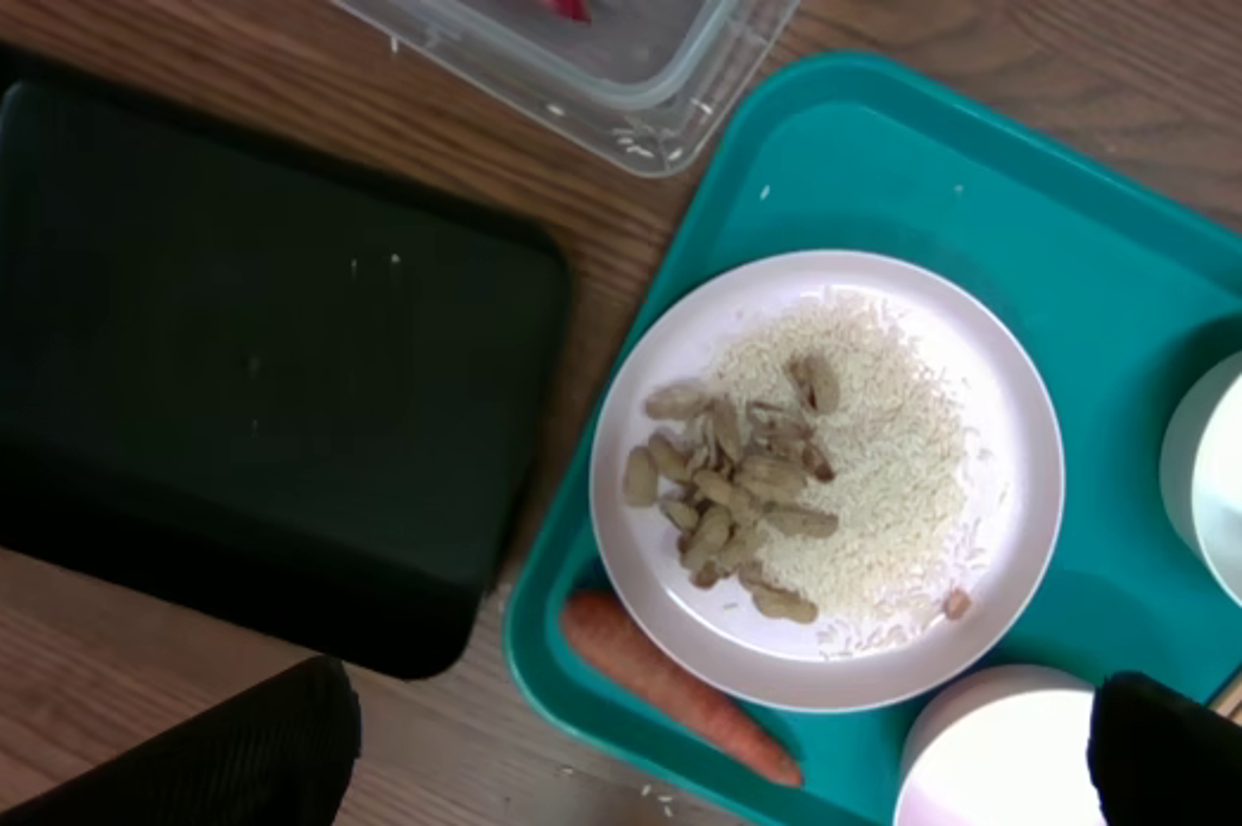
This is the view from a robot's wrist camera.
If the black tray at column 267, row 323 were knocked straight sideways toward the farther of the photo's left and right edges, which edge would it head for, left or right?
right

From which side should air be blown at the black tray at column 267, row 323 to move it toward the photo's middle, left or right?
left

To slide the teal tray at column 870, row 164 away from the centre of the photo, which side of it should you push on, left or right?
left

